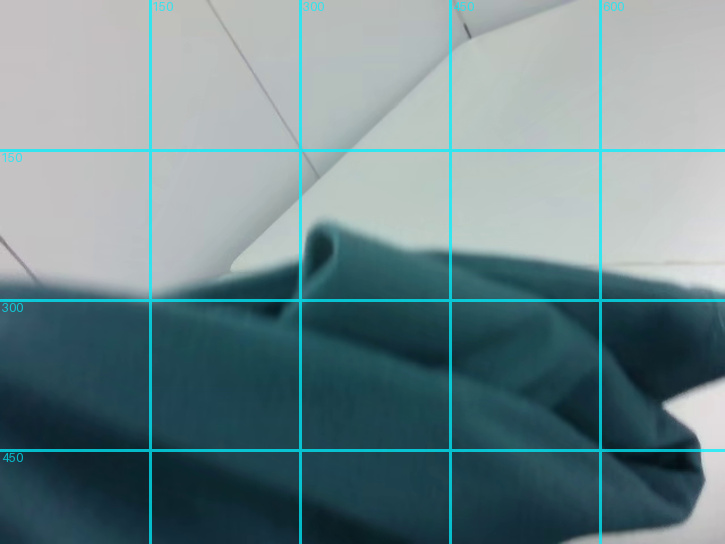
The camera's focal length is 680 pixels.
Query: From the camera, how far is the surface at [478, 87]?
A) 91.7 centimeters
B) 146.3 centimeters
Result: A) 91.7 centimeters
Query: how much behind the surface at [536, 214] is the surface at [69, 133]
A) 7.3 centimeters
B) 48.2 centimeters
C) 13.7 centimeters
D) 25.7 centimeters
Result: D) 25.7 centimeters
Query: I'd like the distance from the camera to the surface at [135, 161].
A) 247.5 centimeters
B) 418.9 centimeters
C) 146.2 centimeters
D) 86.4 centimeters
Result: D) 86.4 centimeters
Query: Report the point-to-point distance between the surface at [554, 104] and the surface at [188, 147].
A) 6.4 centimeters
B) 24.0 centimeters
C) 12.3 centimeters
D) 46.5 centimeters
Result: D) 46.5 centimeters
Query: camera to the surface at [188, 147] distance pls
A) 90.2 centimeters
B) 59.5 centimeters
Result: A) 90.2 centimeters
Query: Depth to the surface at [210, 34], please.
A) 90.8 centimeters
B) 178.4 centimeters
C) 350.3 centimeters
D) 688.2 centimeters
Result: A) 90.8 centimeters
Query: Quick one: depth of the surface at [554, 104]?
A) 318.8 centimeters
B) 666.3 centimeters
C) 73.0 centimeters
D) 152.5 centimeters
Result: C) 73.0 centimeters
